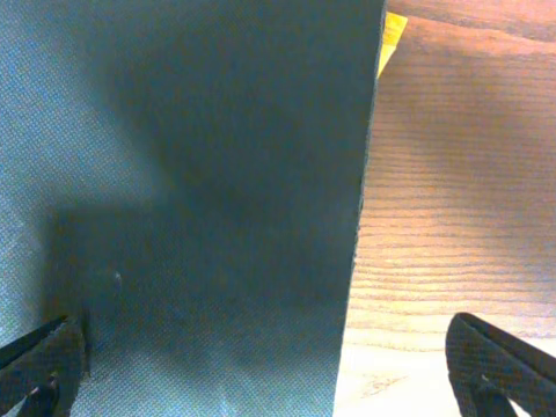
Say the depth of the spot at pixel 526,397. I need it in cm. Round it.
It's roughly 7 centimetres from the lens.
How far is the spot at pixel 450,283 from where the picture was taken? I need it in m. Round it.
The spot at pixel 450,283 sits about 0.21 metres away.
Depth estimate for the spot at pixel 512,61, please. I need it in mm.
I'd estimate 225 millimetres.
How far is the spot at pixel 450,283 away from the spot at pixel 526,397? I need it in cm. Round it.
Straight line: 16 centimetres.
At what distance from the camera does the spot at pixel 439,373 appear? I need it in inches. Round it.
Close to 8 inches.
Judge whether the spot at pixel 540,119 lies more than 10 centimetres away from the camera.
Yes
